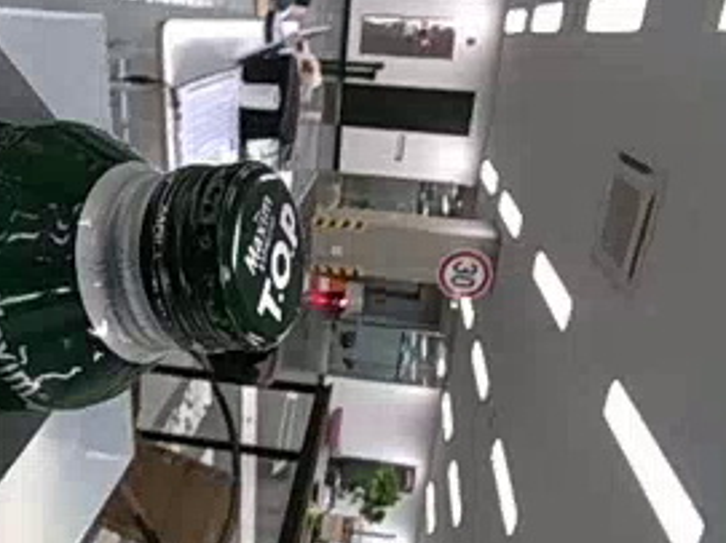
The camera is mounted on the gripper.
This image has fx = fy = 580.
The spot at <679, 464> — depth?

Approximately 321cm

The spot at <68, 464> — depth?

Approximately 41cm

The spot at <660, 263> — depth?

Approximately 364cm

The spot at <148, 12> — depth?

Approximately 249cm

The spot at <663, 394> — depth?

Approximately 344cm

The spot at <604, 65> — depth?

Approximately 491cm

